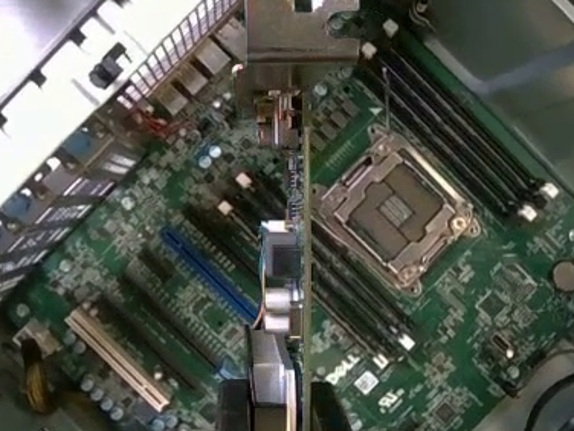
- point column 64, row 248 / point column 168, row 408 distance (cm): 12.6
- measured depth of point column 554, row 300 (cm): 41.9
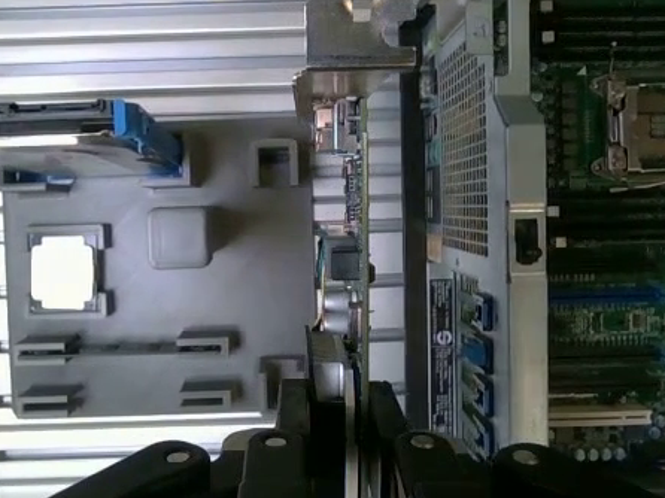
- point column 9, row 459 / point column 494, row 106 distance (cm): 40.7
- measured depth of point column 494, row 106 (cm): 26.5
